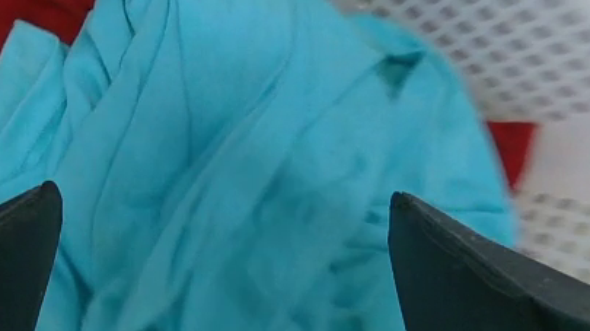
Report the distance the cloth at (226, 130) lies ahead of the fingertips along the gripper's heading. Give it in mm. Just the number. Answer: 65
